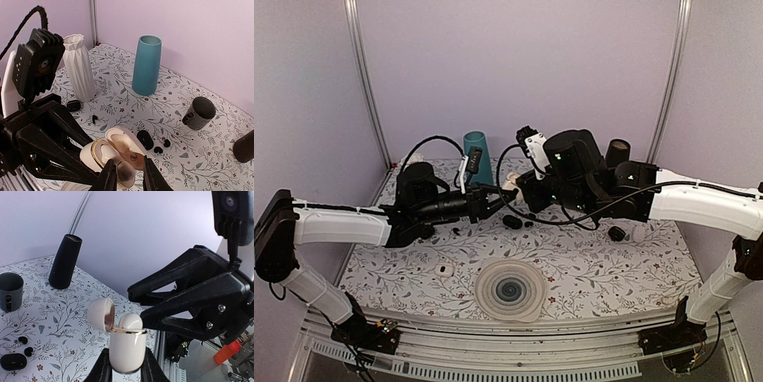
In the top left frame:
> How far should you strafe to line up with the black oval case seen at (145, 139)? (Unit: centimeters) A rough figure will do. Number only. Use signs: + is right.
5
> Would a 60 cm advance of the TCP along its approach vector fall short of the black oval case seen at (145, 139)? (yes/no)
No.
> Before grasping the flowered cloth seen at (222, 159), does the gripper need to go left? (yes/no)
No.
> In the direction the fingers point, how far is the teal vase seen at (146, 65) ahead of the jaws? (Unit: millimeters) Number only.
357
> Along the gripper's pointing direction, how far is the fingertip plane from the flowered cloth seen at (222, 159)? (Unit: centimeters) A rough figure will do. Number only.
16
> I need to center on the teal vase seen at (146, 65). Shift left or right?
right
